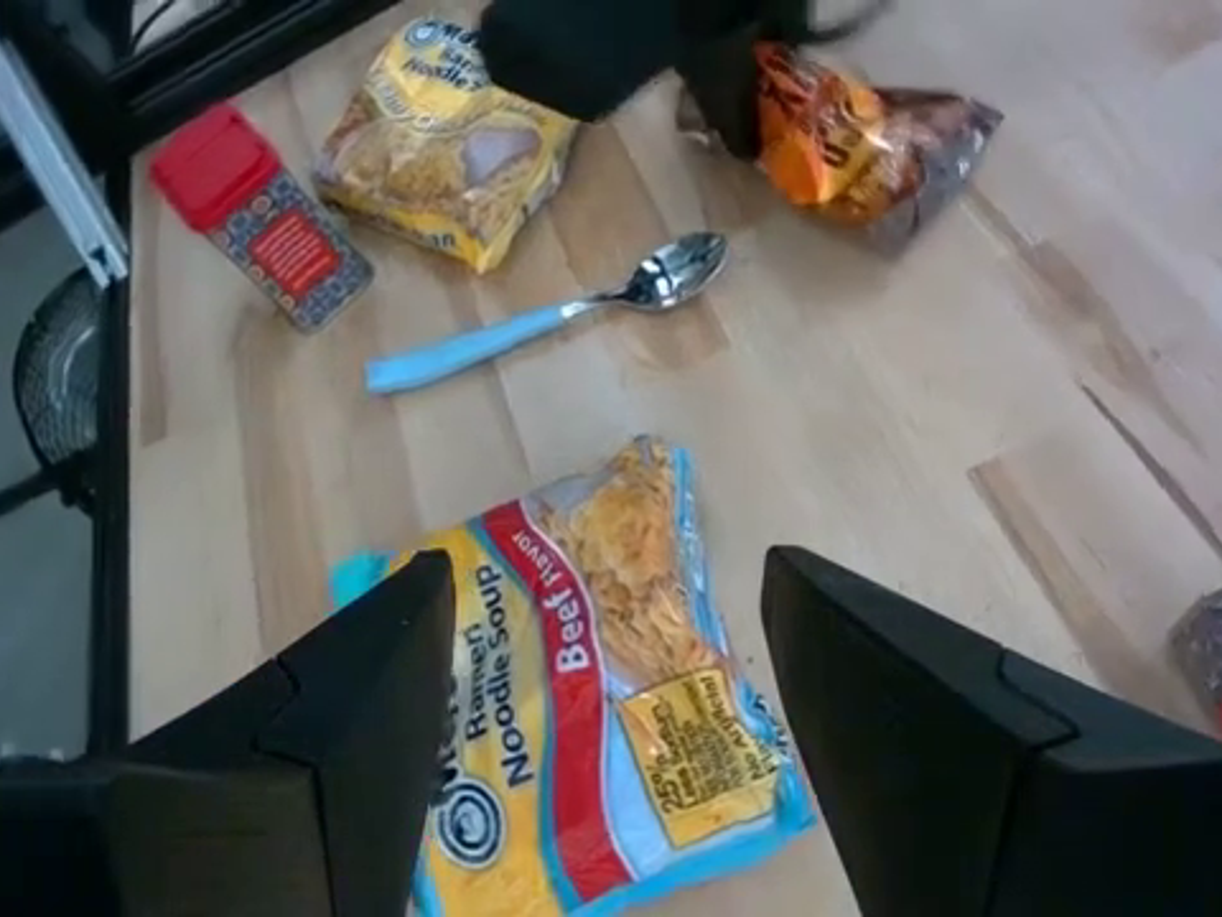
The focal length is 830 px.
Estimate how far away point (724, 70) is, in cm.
29.1
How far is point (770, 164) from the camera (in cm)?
31.6
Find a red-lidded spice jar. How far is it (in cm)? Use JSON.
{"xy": [222, 177], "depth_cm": 32.8}
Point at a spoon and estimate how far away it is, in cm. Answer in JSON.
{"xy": [681, 268], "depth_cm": 31.7}
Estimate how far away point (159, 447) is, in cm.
39.0
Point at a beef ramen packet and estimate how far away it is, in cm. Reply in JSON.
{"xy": [622, 790], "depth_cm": 21.2}
